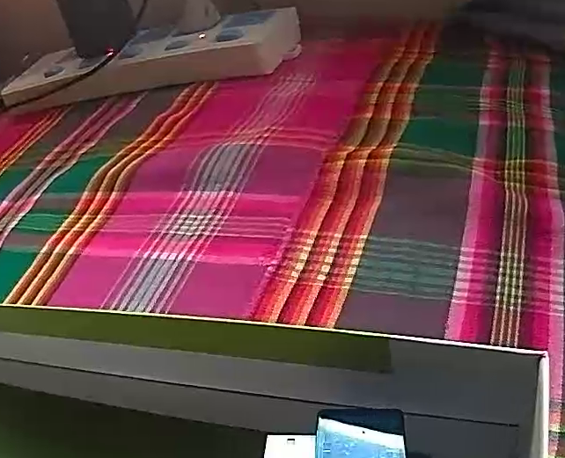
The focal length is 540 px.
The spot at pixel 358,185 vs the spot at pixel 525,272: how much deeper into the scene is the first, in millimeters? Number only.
56
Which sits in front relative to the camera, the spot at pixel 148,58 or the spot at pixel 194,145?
spot at pixel 194,145
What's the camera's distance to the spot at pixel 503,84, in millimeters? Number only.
297
